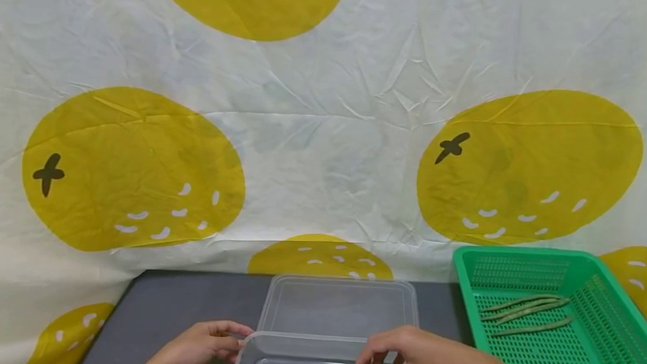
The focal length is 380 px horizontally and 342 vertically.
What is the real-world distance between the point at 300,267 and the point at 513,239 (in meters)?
0.42

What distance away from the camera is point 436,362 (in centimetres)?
41.8

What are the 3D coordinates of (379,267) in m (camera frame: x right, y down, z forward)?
(0.114, 0.195, 0.754)

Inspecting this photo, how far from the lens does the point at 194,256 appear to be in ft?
2.46

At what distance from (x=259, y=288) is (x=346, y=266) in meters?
0.18

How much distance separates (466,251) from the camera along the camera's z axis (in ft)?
2.25

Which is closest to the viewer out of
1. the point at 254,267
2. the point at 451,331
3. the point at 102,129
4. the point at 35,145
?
the point at 35,145

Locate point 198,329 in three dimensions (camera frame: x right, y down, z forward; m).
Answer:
(-0.181, 0.237, 0.531)

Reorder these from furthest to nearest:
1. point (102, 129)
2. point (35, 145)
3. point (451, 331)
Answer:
point (451, 331) → point (102, 129) → point (35, 145)

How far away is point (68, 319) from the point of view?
58.8cm

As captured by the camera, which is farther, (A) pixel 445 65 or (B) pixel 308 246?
(B) pixel 308 246

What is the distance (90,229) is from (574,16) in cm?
76.3

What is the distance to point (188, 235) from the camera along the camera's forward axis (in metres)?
0.72

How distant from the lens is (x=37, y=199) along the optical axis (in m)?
0.53

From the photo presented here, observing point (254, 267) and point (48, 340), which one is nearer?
point (48, 340)

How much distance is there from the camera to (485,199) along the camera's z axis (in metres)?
0.65

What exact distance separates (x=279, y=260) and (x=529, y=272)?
1.603 ft

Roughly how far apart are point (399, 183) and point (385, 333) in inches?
10.67

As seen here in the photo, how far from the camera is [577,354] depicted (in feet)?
1.98

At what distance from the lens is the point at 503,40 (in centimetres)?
49.3

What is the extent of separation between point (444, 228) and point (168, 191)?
1.631 ft

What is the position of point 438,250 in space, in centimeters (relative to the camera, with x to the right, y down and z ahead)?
(21.9, 14.7, 70.9)

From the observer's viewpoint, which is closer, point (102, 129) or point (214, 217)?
point (102, 129)
